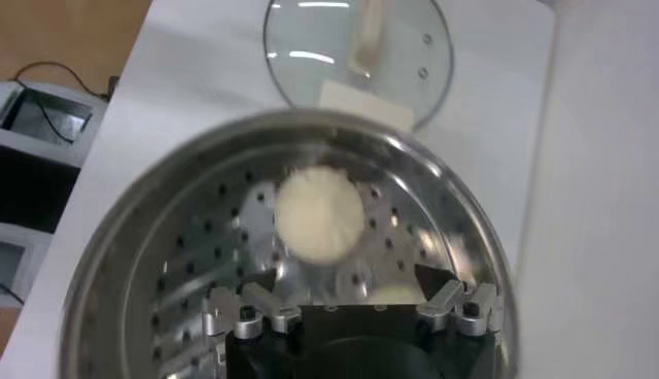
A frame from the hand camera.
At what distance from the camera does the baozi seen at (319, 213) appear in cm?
25.7 centimetres
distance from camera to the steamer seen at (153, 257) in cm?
26.9 centimetres
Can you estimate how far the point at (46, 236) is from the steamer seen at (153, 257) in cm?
78.1 centimetres
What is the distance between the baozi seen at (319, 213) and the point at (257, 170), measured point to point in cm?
7.5 centimetres
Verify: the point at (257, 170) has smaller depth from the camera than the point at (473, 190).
yes
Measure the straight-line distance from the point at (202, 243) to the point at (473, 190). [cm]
38.4 centimetres
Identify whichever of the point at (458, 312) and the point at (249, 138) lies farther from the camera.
the point at (249, 138)
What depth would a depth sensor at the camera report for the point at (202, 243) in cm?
27.9 centimetres
